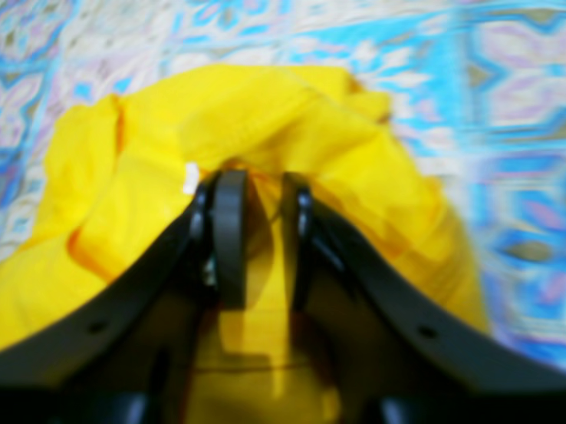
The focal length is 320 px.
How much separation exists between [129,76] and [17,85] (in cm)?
10.3

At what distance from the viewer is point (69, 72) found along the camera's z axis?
236 millimetres

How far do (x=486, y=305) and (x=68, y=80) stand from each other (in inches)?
11.83

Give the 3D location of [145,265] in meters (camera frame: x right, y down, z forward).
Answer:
(-0.033, 0.013, 0.074)

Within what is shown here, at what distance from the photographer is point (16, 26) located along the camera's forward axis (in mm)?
262

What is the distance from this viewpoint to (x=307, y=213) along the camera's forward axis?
93 millimetres

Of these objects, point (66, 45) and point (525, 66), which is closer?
point (525, 66)

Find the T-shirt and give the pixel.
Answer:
(293,130)

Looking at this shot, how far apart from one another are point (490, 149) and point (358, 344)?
0.446ft

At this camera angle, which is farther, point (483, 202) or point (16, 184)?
point (16, 184)

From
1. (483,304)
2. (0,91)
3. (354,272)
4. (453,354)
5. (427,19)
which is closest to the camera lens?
(453,354)

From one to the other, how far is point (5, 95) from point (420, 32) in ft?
1.001

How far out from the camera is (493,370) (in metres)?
0.050

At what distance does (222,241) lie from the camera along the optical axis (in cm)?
9.3

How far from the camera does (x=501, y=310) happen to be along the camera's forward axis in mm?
144

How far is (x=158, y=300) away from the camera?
0.067m

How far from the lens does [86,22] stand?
247mm

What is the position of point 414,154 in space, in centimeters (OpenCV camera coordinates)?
(6.6, -2.9, 17.0)

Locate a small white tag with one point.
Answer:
[190, 177]
